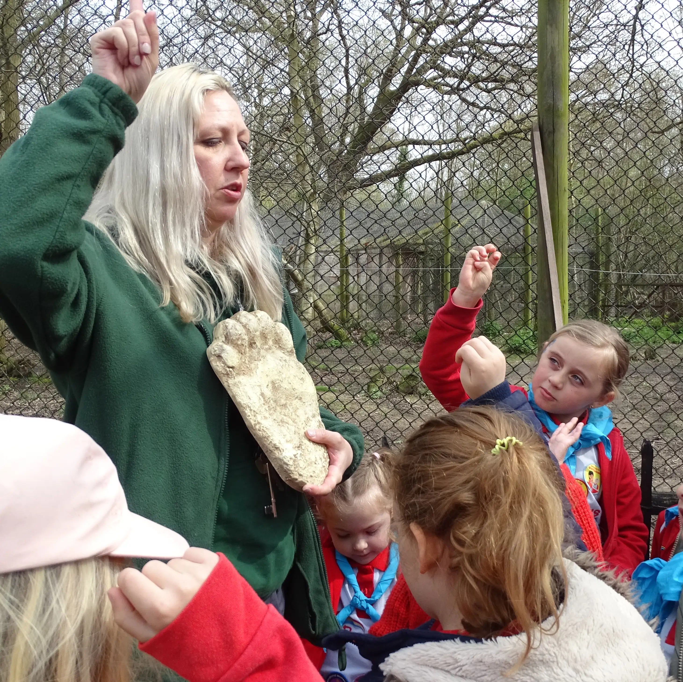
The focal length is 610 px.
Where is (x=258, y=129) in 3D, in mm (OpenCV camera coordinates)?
(-486, -1239, 3561)

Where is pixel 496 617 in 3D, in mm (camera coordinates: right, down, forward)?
(273, 488, 1073)

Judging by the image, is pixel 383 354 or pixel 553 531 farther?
pixel 383 354

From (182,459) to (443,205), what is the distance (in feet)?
10.1

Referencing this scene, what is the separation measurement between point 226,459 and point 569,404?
1315mm

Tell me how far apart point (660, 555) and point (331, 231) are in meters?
3.23

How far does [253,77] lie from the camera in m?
3.32

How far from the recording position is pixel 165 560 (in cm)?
125

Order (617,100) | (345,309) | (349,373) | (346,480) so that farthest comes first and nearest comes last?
(345,309), (349,373), (617,100), (346,480)

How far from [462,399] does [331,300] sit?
523 centimetres

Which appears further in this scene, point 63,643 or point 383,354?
point 383,354

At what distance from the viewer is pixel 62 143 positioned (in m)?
1.07

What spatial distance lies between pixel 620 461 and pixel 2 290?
198 cm

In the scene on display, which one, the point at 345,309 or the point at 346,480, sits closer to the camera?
the point at 346,480

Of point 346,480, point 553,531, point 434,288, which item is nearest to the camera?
point 553,531

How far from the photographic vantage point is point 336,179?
3699 mm

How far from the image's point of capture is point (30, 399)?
4730 millimetres

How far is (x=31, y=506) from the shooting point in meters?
0.69

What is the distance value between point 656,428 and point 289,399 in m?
5.40

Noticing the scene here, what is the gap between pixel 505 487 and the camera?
1109 millimetres

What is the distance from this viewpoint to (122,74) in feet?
4.01

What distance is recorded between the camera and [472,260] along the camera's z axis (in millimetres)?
1982

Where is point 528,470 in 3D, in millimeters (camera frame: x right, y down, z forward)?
(345, 239, 1122)
